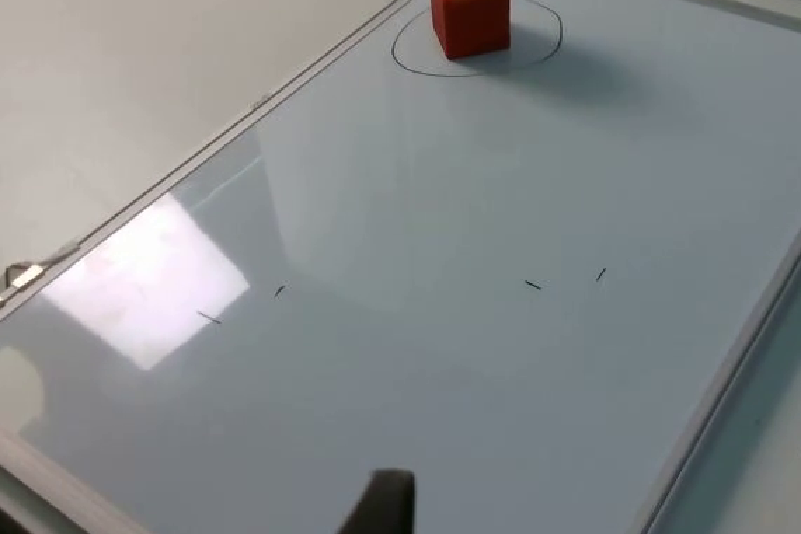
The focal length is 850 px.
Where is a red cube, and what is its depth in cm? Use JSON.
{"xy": [474, 25], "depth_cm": 63.9}
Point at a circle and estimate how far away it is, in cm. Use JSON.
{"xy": [537, 32], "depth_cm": 67.8}
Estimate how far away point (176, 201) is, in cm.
56.7
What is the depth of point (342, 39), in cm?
68.6
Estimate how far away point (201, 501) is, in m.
0.42
